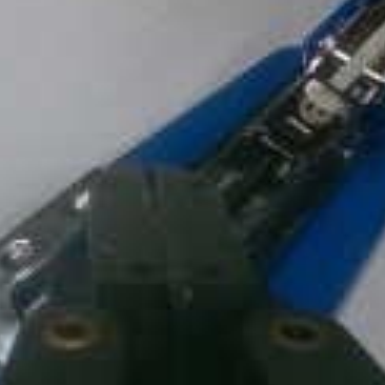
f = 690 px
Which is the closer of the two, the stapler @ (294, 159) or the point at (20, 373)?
The point at (20, 373).

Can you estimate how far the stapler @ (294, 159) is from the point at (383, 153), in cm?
4.6 centimetres.

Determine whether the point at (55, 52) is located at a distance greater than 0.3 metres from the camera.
No.

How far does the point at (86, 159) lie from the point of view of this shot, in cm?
16.1 centimetres.

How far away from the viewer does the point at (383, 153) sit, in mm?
172 millimetres.

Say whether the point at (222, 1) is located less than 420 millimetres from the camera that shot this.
Yes.

